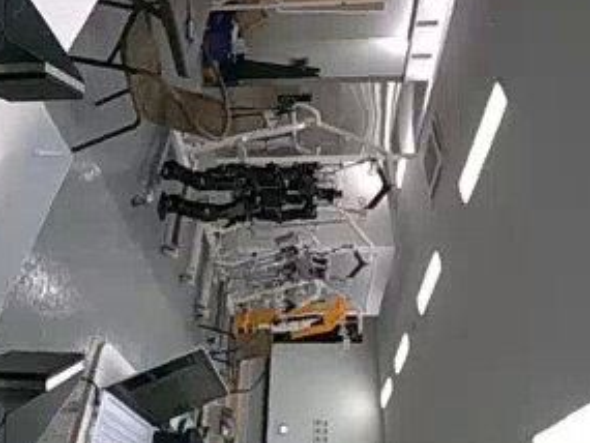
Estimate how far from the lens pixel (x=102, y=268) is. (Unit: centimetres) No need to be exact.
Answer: 257 centimetres
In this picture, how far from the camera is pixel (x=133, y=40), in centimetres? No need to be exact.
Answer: 187 centimetres
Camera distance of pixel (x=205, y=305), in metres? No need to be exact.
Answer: 4.47 metres
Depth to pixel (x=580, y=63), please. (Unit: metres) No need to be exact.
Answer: 2.65 metres
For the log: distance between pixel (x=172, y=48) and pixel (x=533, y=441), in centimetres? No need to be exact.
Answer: 333 centimetres
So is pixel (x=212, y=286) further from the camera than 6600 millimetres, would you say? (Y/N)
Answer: N
